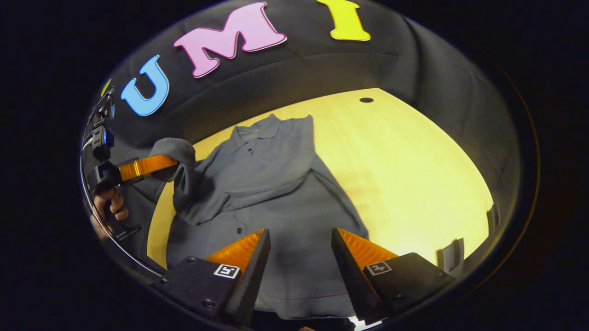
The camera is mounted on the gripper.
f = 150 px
how much further back is the point at 232,88 compared to the table at 413,174
Answer: 22.9 cm
What's the z-distance of the shirt at 285,216 from the camera?
Answer: 25.3 cm
Compare the depth of the point at 207,173 and the point at 319,170. Which is farther?
Answer: the point at 207,173
Where along the depth axis is the sleeve at 177,158, counting from the camera?
Answer: 22.0 cm
Estimate the distance that separates the shirt at 285,216 and the sleeve at 177,158.
Answer: 24.6 cm
Which is farther from the spot the photo was taken from, the point at 363,84 or the point at 339,145?
Answer: the point at 363,84
the camera and the point at 395,158 less than 63 cm apart? Reply YES or NO.
Answer: YES
Estimate the real-world distance between the point at 339,145 and the table at 413,174.
Answer: 19.1 cm
